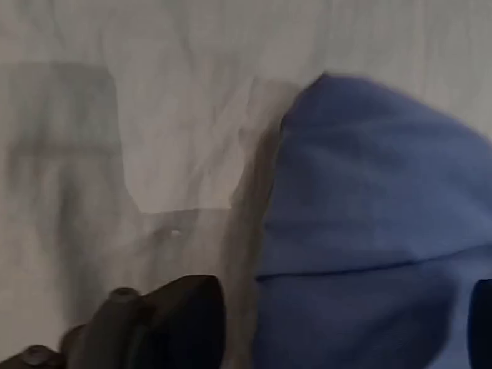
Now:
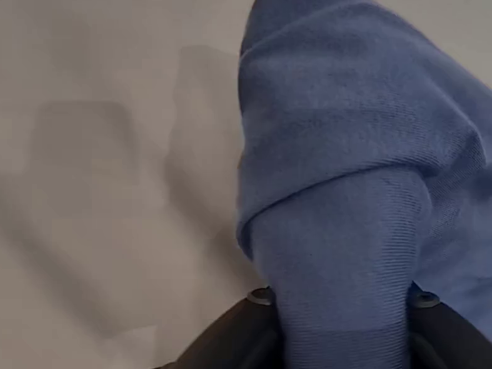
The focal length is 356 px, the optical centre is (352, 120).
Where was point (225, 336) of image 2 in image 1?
on the gripper
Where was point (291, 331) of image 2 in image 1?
on the gripper
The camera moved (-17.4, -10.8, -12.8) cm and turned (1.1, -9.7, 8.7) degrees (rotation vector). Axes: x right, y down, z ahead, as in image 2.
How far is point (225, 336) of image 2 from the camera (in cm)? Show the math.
In image 1: it moves with the camera, so can't triangulate
Depth ≈ 7.0 cm
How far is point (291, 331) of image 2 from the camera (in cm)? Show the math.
In image 1: it moves with the camera, so can't triangulate
Depth ≈ 7.8 cm
